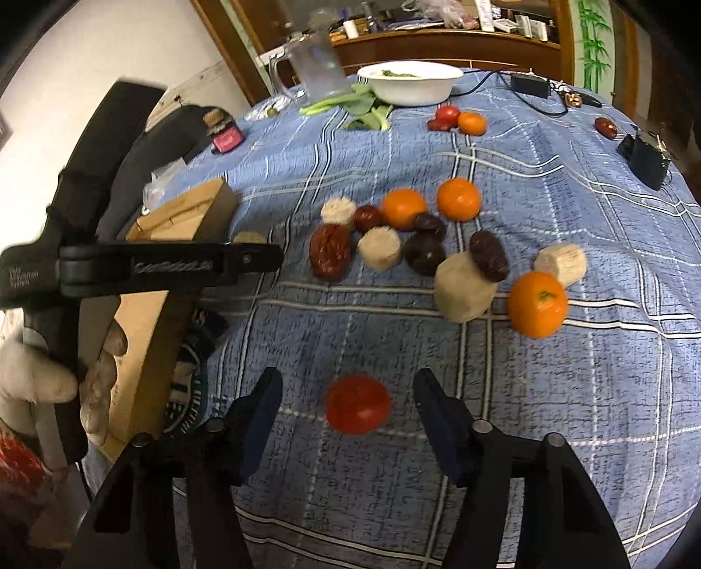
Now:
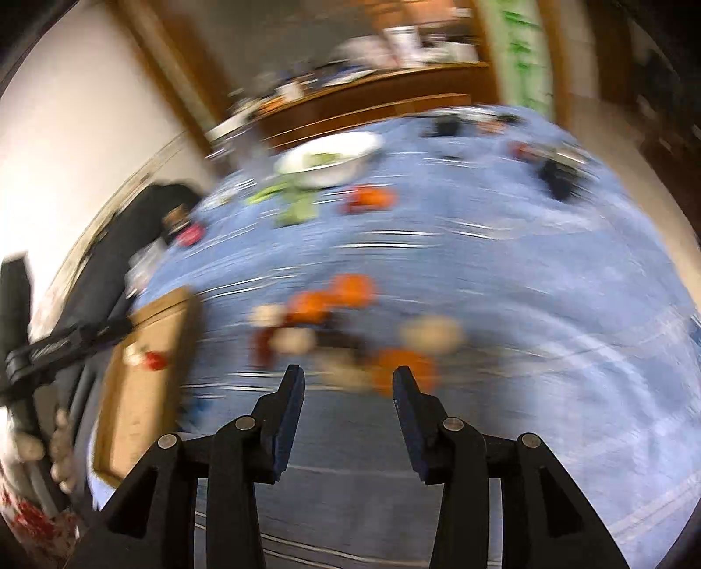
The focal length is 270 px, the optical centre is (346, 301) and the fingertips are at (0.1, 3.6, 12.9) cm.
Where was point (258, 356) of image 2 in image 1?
[313, 259]
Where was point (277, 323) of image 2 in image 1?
[346, 221]
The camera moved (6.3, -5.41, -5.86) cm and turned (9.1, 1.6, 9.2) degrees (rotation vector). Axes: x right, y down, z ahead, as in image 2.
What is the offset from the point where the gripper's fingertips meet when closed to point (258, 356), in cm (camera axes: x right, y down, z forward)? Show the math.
Match in image 1: (313, 259)
Lens distortion: too large to triangulate
Depth ~ 25.9 cm
Right of the camera ~ -8.9 cm
Down from the camera ~ 5.5 cm
Offset = (right, down, depth) - fingertips = (-8.9, 5.5, 25.9) - (0.1, 3.6, 12.9) = (-9.0, 1.9, 13.0) cm
If I closed now, would that point be between the fingertips? no
